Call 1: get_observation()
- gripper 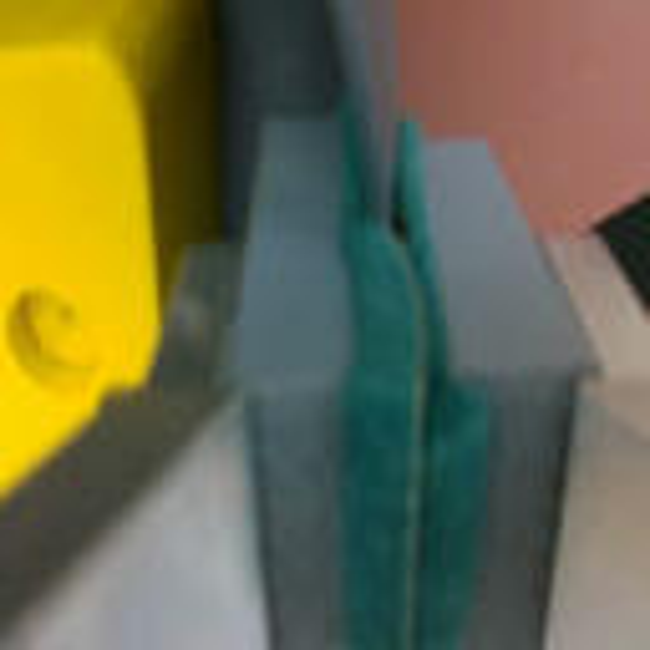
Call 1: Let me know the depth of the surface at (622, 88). approximately 13.4 centimeters
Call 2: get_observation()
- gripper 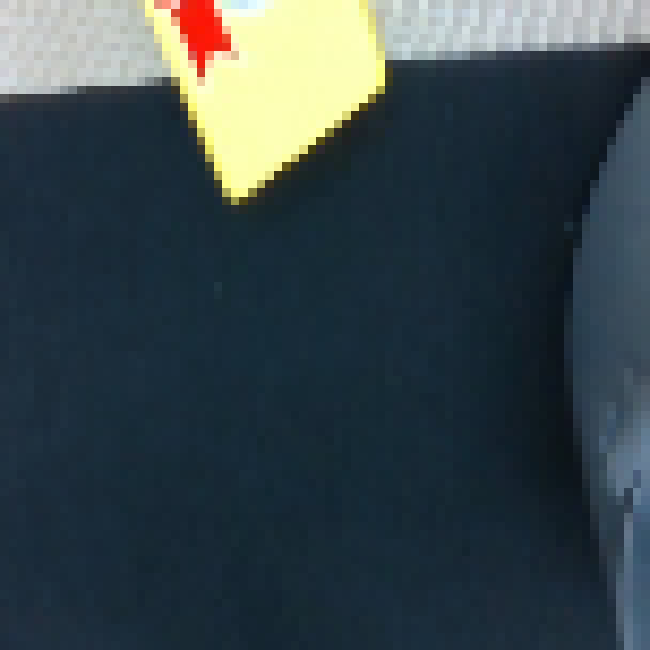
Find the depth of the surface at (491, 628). approximately 24.8 centimeters
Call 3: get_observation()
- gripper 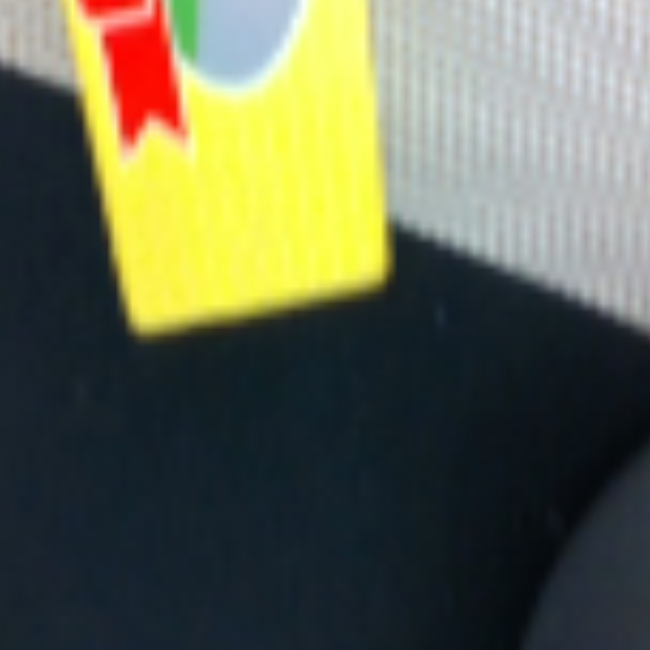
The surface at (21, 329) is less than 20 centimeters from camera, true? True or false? true
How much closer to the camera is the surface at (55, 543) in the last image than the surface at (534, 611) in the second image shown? 9.1 centimeters
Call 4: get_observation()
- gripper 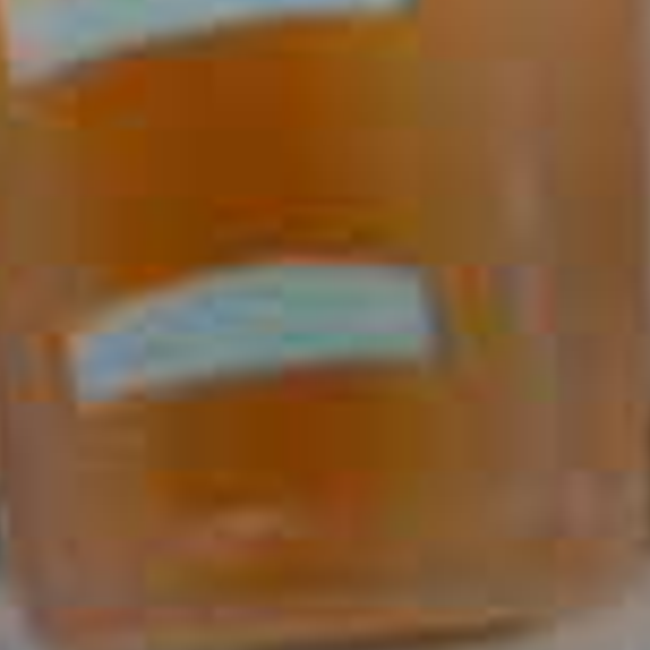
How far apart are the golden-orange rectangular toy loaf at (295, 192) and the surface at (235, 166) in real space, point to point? approximately 0.4 centimeters
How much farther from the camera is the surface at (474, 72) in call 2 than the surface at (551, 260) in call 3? 5.8 centimeters
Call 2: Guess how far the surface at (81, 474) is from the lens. approximately 22.7 centimeters
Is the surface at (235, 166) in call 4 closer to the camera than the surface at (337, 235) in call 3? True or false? true
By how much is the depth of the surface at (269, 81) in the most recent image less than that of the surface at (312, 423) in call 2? 16.2 centimeters
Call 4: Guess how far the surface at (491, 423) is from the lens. approximately 7.1 centimeters
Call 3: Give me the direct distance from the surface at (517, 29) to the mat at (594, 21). approximately 0.9 centimeters
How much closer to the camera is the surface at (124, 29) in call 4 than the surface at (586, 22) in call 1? 7.1 centimeters
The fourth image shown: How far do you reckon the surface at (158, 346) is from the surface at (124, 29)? approximately 1.5 centimeters
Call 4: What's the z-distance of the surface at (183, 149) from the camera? approximately 6.2 centimeters
